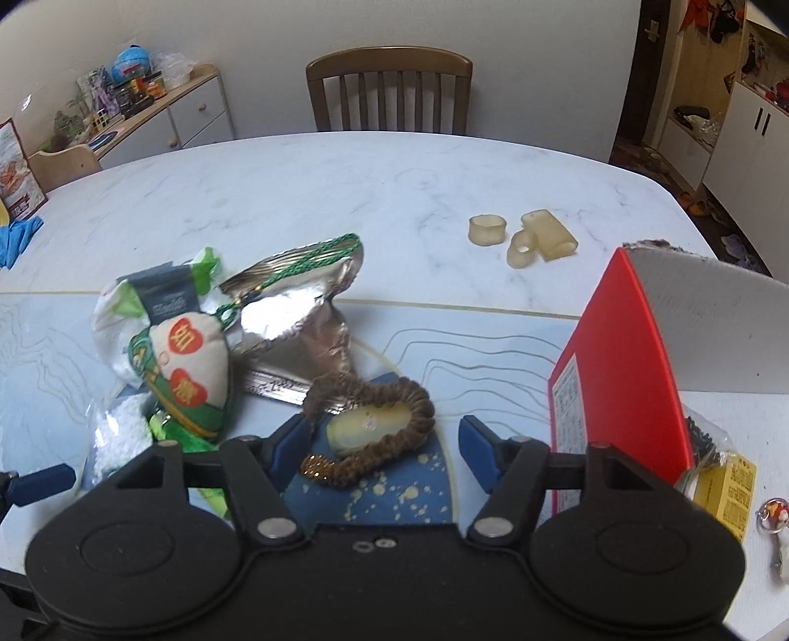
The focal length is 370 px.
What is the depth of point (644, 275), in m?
0.130
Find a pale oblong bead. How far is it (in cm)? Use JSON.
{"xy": [370, 426], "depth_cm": 17.9}
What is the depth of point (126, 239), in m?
0.331
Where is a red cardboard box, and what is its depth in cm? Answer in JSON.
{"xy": [616, 374], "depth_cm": 12.1}
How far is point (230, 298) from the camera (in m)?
0.198
